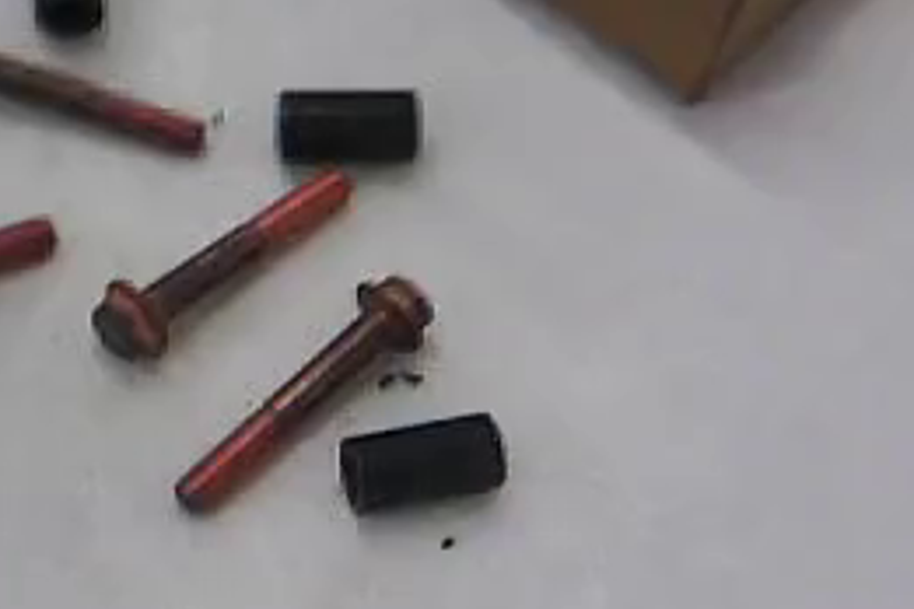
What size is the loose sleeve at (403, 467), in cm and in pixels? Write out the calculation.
True size ≈ 3.8 cm
Edge pixels: (339, 479), (505, 449)
Size in the image = √((505 − 339)² + (479 − 449)²) = 169 px
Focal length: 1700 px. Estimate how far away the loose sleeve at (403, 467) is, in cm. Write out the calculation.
Depth = focal length × true size / size in the image = 1700 × 3.8 / 169 = 38.2 cm
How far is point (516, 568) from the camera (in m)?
0.38
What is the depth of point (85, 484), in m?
0.38
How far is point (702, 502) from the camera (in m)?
0.39
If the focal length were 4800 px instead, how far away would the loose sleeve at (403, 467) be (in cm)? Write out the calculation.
Depth = focal length × true size / size in the image = 4800 × 3.8 / 169 = 107.9 cm
